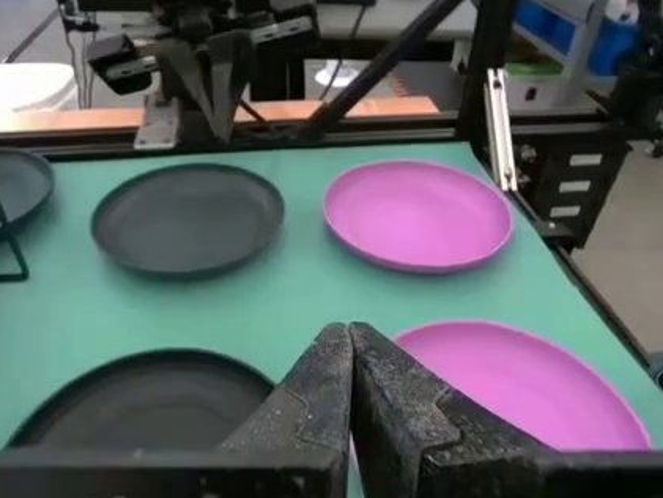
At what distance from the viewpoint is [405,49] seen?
0.614m

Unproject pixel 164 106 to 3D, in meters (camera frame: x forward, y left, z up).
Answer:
(0.725, 0.241, 0.205)

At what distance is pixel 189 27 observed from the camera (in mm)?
374

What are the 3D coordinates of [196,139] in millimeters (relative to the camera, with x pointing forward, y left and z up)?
(647, 174, 140)

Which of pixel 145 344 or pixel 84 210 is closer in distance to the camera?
pixel 145 344

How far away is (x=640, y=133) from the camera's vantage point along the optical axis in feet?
2.399

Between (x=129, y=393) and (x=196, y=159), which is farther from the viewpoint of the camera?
(x=196, y=159)

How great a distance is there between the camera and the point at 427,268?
0.465 m

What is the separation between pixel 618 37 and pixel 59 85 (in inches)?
80.03

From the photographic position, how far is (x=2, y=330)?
16.07 inches

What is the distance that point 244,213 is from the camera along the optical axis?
0.542 m

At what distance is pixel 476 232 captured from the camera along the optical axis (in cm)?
53.0

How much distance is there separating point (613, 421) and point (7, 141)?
0.733 metres

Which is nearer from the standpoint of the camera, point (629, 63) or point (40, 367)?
point (40, 367)

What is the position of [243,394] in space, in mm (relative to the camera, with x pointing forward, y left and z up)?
(358, 63, -104)

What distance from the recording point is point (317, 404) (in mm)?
69

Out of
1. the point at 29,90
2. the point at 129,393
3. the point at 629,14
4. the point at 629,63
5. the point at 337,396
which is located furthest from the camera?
the point at 629,14

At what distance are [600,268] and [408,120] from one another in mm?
1267

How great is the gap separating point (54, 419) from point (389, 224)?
35.6 cm

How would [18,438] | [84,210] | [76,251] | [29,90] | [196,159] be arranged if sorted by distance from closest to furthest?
[18,438], [76,251], [84,210], [196,159], [29,90]

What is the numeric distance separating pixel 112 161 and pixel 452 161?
1.397 feet

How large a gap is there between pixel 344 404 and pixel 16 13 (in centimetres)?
461.1

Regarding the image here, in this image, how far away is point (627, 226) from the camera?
190.0cm
